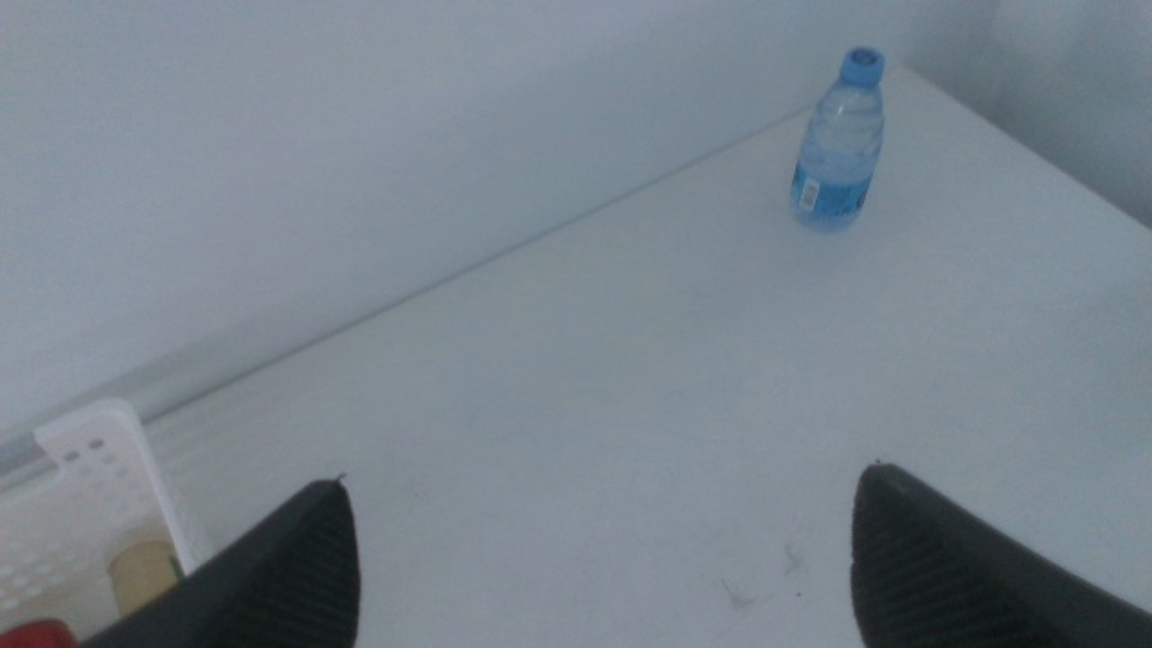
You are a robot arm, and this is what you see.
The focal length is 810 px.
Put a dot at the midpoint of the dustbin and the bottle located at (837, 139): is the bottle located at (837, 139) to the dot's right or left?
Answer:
right
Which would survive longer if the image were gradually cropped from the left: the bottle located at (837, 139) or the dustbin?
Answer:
the bottle
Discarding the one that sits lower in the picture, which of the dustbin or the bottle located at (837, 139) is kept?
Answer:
the bottle
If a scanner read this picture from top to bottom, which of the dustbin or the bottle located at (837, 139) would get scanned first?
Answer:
the bottle
